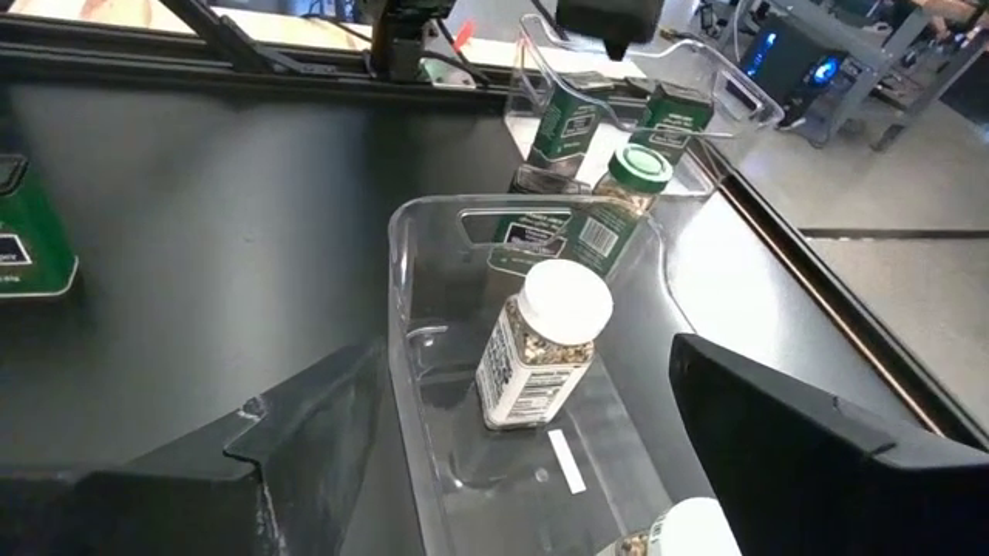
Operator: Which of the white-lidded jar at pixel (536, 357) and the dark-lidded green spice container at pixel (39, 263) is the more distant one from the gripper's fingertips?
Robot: The dark-lidded green spice container
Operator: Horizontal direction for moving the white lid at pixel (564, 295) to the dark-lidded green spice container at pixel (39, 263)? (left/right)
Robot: Left
